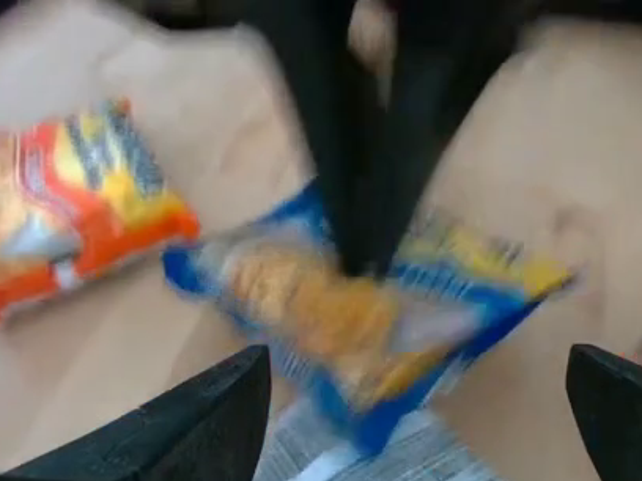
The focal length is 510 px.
Find the depth of the red-and-yellow packet located at (x=63, y=203). Reply in plain English.
The estimated depth of the red-and-yellow packet located at (x=63, y=203) from the camera is 24.9 cm.
Should you shift left or right to be lined up with the red-and-yellow packet located at (x=63, y=203)? Reply in plain English.
Horizontally, the red-and-yellow packet located at (x=63, y=203) is offset from the gripper to the left.
Looking at the wrist camera feed, what's the up/down separation between the red-and-yellow packet located at (x=63, y=203) and the gripper's pointing line? Reply in plain English.
The gripper's vertical error to the red-and-yellow packet located at (x=63, y=203), expressed in its own frame, is 1.0 cm up.
